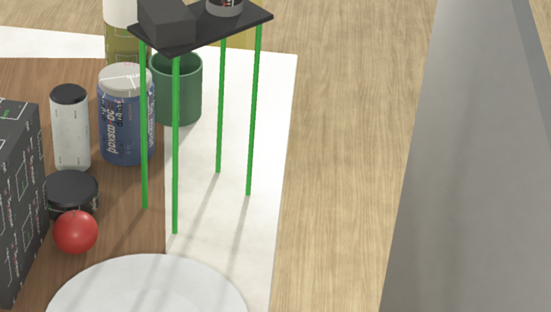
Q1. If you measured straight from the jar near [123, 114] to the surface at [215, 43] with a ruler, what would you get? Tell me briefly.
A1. That's roughly 3.9 ft.

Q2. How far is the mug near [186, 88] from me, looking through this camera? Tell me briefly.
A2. Close to 5.0 ft.

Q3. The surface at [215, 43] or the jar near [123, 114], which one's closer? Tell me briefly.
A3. The jar near [123, 114] is closer to the camera.

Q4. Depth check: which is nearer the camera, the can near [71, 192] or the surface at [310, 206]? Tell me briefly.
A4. the can near [71, 192]

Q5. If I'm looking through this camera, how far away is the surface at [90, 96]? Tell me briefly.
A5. Somewhere near 5.3 ft.

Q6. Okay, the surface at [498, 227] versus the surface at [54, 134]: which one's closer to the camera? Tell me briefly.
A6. The surface at [498, 227], it seems.

